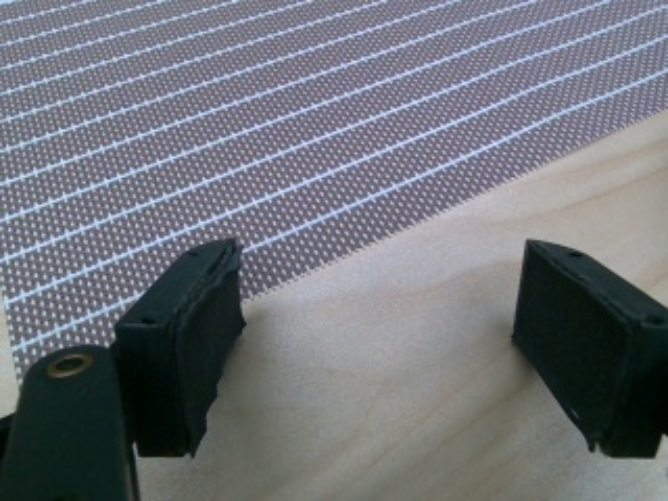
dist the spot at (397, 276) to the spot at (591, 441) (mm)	55
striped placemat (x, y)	(318, 124)
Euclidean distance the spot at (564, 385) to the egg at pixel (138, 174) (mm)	Not in this picture.
